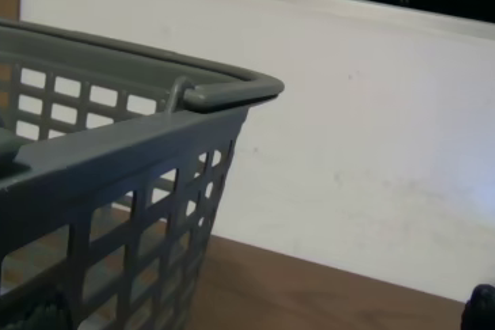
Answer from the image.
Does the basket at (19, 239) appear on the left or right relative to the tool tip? left
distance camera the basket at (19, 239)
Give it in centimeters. 8.8 cm
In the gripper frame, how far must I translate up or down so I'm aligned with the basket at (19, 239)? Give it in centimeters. 1.8 cm up
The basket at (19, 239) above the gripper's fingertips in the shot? yes
